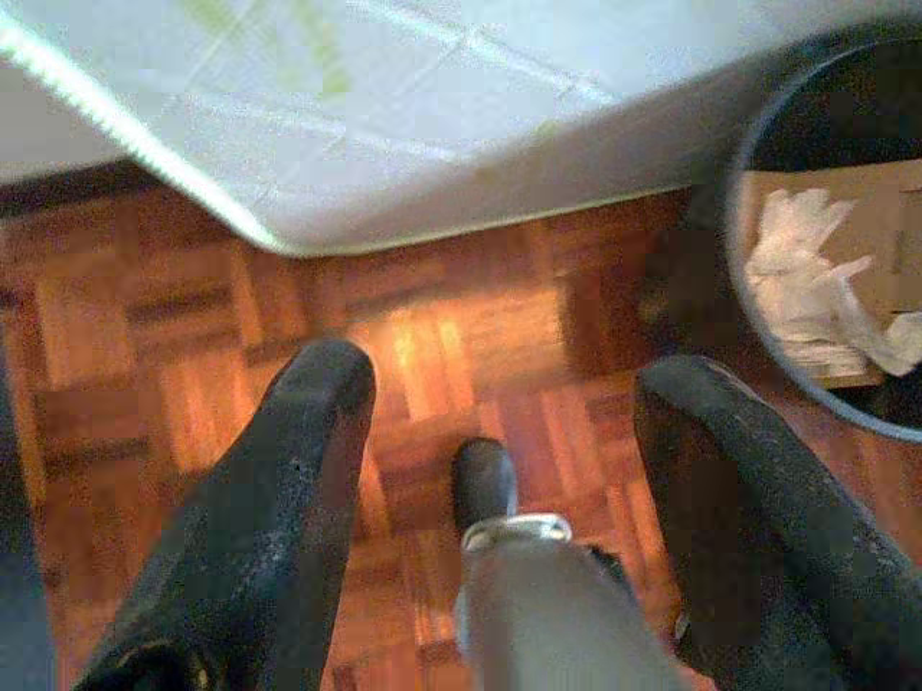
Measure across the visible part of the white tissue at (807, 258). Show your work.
Real size ≈ 15.8 cm
Edge pixels: (769, 196), (866, 354)
Apparent size = √((866 − 769)² + (354 − 196)²) = 185 px
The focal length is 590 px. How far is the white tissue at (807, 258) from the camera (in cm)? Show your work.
Distance = focal length × real size ÷ apparent size = 590 × 15.8 ÷ 185 = 50.4 cm
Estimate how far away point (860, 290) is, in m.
0.498
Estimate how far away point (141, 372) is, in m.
0.671
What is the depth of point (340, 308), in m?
0.668
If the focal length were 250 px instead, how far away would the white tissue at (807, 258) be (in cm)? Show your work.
Distance = focal length × real size ÷ apparent size = 250 × 15.8 ÷ 185 = 21.4 cm
